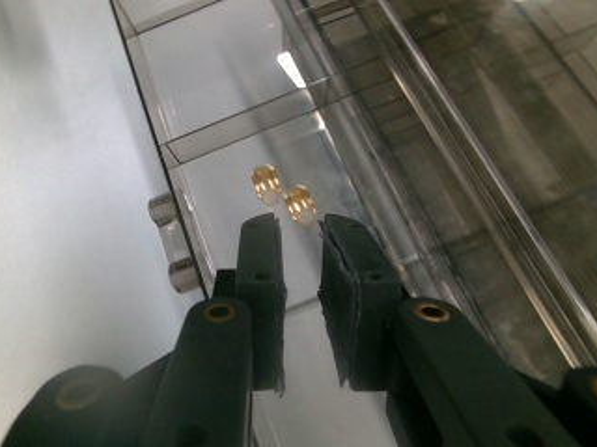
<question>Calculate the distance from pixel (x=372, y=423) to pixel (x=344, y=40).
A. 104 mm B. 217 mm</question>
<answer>B</answer>
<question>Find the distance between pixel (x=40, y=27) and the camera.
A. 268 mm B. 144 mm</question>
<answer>A</answer>
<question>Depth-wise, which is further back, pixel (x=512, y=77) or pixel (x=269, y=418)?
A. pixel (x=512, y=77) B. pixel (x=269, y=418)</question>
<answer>A</answer>
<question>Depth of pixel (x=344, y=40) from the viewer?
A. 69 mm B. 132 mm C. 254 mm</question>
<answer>C</answer>
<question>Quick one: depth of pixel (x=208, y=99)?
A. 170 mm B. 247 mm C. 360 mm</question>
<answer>B</answer>
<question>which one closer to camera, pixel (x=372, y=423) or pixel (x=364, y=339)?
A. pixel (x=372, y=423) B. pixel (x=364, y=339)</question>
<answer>B</answer>
